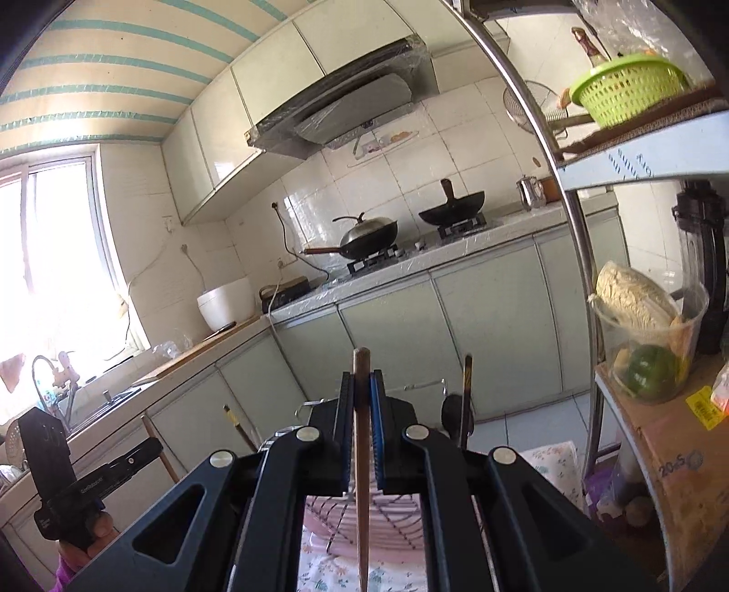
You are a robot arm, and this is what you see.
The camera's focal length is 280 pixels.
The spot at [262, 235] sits 1.79m from the camera.
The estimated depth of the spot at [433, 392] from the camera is 1.10m.
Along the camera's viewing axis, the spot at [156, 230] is 1.32m out.
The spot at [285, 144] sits 1.26m from the camera.
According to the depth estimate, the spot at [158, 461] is 0.61m from the camera.
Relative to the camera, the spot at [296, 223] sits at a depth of 1.68m.
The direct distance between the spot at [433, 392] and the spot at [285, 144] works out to 1.41m.
